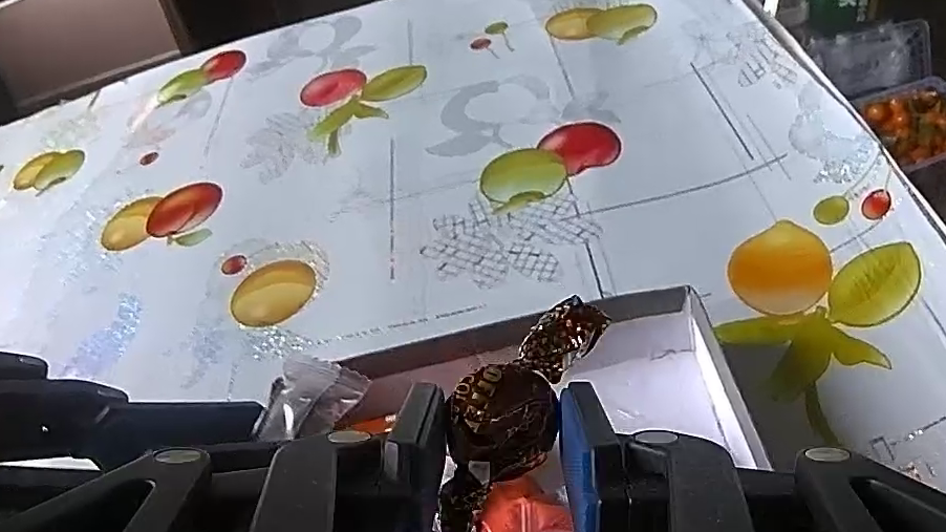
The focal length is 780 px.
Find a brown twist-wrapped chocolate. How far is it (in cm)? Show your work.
Location: (502, 407)
Opposite edges: (454, 390), (546, 452)
Size in the image = sqrt((546 - 454)^2 + (452 - 390)^2) = 111 px
Physical size ≈ 2.1 cm
Depth = focal length * physical size / size in the image = 780 * 2.1 / 111 = 14.8 cm
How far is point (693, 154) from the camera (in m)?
0.460
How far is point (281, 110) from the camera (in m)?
0.610
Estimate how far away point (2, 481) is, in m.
0.119
